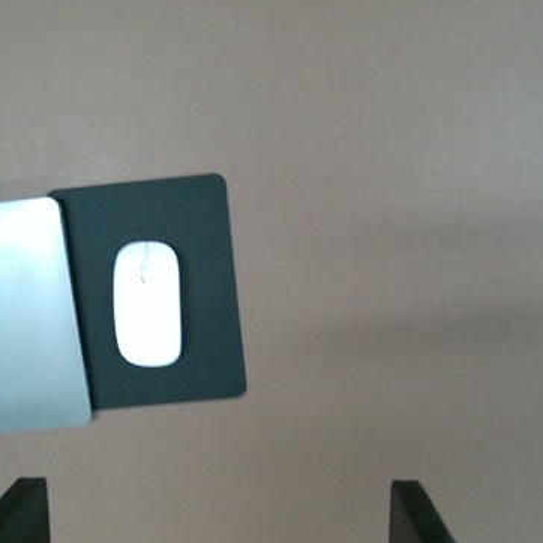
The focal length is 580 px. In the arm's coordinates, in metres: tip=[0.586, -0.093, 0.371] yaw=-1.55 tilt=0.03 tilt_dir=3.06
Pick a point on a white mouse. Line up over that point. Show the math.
White mouse: at (146, 264)
Spot straight below the gripper: (245, 311)
Error right in the image ≈ -0.087 m
Error up in the image ≈ 0.046 m
Image right, in the arm's axes = (cos(yaw), sin(yaw)) = (cos(-1.55), sin(-1.55)) = (0.021, -1.000)
Image up, in the arm's axes = (-sin(yaw), cos(yaw)) = (1.000, 0.021)
Move = error right × image right + error up × image up = -0.087 × (0.021, -1.000) + 0.046 × (1.000, 0.021) = (0.044, 0.088) m
Goal = tip + move = (0.586, -0.093) + (0.044, 0.088) = (0.630, -0.005) m
Length of the move = √(0.044² + 0.088²) = 0.098 m
Already lined up (within 0.02 m)? 0.098 ≥ 0.02, so no
